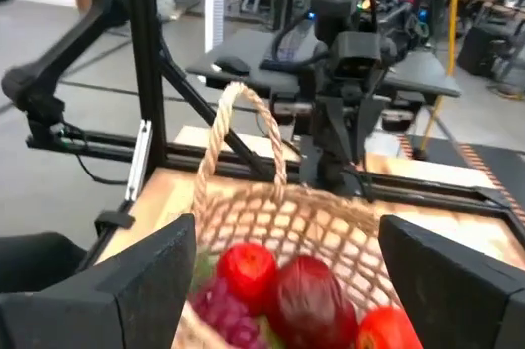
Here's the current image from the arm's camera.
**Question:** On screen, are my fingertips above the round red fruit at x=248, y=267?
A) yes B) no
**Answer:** A

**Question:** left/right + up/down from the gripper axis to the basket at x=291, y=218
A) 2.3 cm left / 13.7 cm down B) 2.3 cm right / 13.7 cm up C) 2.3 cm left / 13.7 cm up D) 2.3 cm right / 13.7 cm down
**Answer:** D

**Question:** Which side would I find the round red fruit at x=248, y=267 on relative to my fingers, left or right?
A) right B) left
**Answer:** B

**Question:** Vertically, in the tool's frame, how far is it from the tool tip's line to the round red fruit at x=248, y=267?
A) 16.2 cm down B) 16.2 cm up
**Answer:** A

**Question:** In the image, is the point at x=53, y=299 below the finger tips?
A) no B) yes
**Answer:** B

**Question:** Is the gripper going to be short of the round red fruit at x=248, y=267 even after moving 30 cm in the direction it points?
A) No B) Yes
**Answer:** A

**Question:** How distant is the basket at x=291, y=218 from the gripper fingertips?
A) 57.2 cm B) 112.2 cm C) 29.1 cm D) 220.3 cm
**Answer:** C

